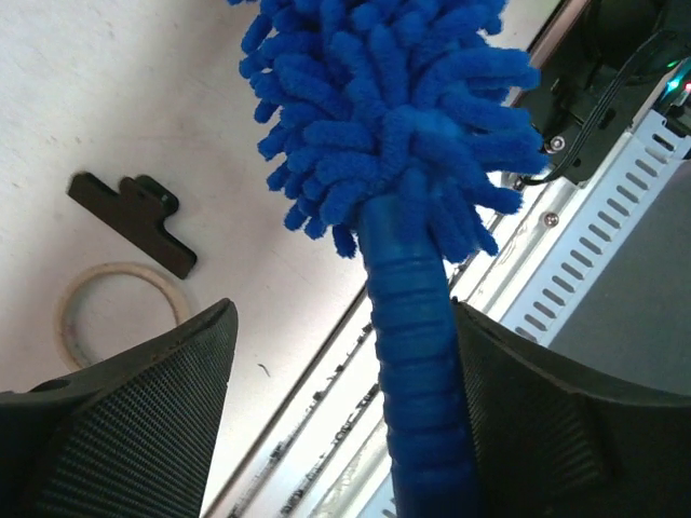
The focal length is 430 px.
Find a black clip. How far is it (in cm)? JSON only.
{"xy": [135, 213], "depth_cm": 28.1}
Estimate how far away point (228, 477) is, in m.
0.309
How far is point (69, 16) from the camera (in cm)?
28.4
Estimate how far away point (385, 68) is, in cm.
13.1
